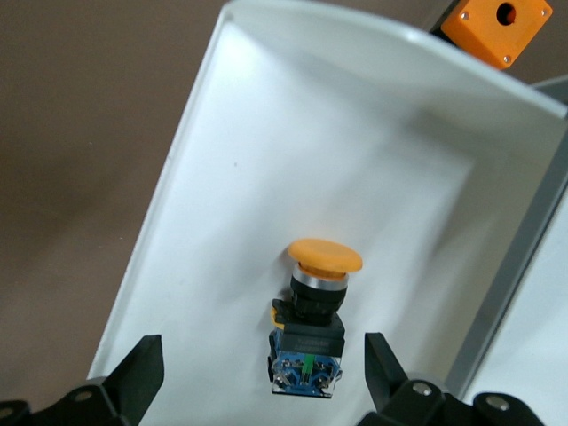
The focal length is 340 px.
[request] Tell me the distance between the button at (312,320) and the spot at pixel (168,211).
[reply] That's roughly 3.7 in.
[request] the depth at the spot at pixel (408,174)?
[reply] 7.4 in or so.
[request] Now find how far the spot at pixel (193,192) is from the spot at pixel (374,287).
[reply] My estimate is 4.7 in.
[request] Which is nearest the camera out of the button at (312,320) and the spot at pixel (524,114)?
[reply] the spot at pixel (524,114)
[request] Distance of the spot at pixel (193,192) from the lens?
[reply] The depth is 7.1 in.
[request] Need depth of the spot at pixel (168,211) from the camera.
[reply] Close to 7.1 in.
[request] What distance is the spot at pixel (234,272) from the camera at?
[reply] 7.8 in, roughly.
[request] depth of the spot at pixel (374,287)
[reply] It's roughly 8.1 in from the lens.
